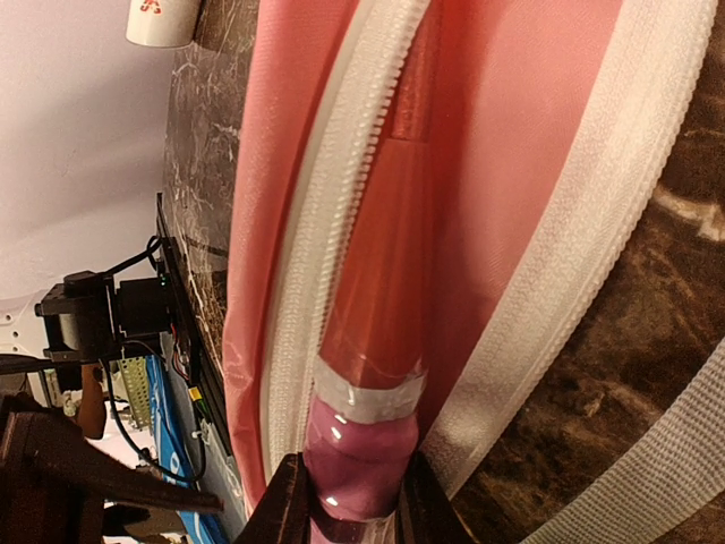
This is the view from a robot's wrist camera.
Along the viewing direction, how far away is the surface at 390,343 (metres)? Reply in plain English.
The surface at 390,343 sits 0.07 metres from the camera.
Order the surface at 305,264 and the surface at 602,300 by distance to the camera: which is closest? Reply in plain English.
Of the surface at 305,264 and the surface at 602,300, the shallower in depth is the surface at 602,300.
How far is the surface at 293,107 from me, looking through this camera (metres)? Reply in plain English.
In this image, the depth of the surface at 293,107 is roughly 0.07 metres.
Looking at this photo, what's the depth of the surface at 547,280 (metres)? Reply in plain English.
The surface at 547,280 has a depth from the camera of 0.06 metres.
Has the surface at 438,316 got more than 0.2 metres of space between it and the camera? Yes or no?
No
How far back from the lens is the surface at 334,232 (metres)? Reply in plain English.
The camera sees the surface at 334,232 at a depth of 0.07 metres.
